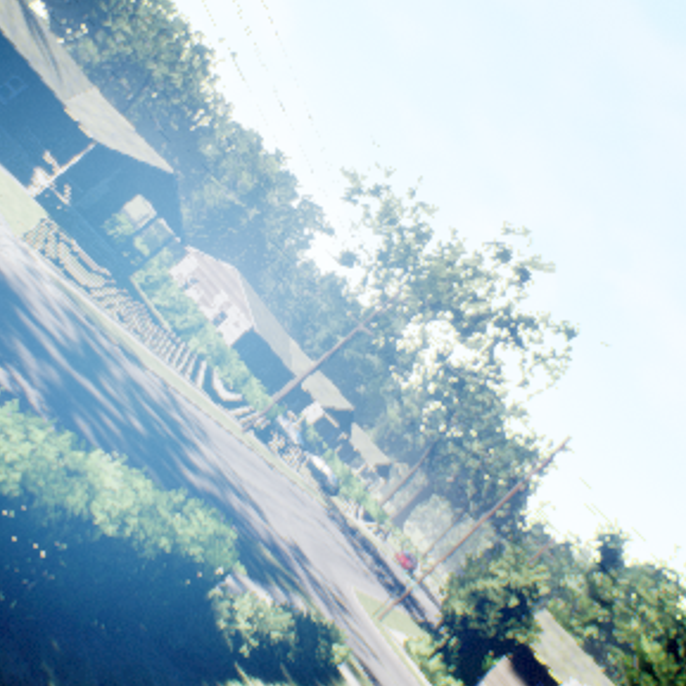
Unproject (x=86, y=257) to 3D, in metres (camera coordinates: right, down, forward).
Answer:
(-10.09, -3.42, 28.75)

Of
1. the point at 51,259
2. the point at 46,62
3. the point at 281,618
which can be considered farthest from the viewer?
the point at 46,62

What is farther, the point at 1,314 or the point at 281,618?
the point at 1,314

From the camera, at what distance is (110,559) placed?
933 cm

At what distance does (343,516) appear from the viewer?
62984 mm

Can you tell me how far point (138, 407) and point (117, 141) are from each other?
2227 centimetres

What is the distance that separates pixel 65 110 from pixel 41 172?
3962 mm

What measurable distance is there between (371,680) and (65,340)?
13.9 metres

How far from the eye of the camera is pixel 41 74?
37.5 metres

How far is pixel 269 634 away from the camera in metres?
15.7

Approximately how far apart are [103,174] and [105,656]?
1611 inches

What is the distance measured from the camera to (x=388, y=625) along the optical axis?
123 feet

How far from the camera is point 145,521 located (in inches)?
367

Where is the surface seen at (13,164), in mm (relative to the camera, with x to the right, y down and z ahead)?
(-18224, -9841, 39400)

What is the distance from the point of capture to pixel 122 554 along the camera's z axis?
9.28 meters

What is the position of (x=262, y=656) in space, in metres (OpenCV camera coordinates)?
(-1.67, 5.98, 15.79)

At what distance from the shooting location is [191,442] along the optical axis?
27.0m

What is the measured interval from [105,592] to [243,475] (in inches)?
906

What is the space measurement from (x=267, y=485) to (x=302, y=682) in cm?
1890

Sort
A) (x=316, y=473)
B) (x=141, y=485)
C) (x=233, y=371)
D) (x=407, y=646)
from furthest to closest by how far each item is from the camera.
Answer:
(x=316, y=473) > (x=233, y=371) > (x=407, y=646) > (x=141, y=485)

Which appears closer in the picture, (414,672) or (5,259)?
(5,259)

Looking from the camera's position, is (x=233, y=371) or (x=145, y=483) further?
(x=233, y=371)

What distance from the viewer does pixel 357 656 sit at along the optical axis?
2585cm
